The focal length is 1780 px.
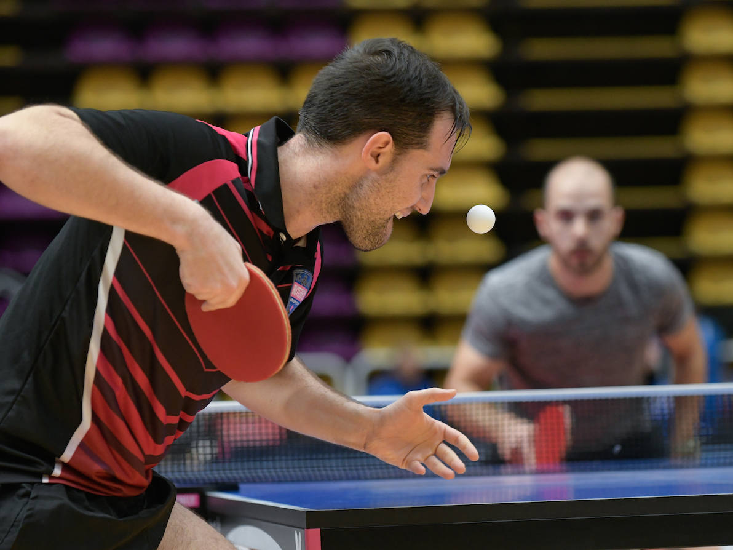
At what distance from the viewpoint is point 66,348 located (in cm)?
369

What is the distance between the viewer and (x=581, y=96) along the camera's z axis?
61.4 feet

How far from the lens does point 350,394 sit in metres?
14.8

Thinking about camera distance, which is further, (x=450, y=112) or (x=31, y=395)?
(x=450, y=112)

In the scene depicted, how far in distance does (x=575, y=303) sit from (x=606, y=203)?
494 millimetres

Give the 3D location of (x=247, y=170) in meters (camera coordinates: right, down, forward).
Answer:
(-0.28, -0.24, 4.11)

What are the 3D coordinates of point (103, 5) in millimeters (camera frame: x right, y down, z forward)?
(-2679, -2742, 18115)

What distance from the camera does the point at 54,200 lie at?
324 centimetres

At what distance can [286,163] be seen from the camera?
4.28 metres

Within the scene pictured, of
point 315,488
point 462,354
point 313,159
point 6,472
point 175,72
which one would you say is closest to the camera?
point 6,472

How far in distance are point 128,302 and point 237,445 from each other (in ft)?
7.23

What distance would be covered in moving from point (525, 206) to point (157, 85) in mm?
3970

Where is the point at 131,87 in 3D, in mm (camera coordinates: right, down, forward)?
(-2387, -1912, 18086)

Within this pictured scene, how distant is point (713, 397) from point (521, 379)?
2.48 metres

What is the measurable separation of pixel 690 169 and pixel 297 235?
49.4ft

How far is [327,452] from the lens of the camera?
6.01 metres

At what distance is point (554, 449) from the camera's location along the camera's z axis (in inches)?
243

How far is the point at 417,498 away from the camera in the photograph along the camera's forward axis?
4466 millimetres

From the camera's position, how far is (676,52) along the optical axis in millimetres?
18705

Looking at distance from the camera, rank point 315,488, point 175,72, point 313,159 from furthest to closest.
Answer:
point 175,72 > point 315,488 > point 313,159

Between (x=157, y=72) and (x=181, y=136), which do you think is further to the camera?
(x=157, y=72)

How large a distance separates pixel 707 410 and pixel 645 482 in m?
1.42

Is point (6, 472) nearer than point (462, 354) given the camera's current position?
Yes
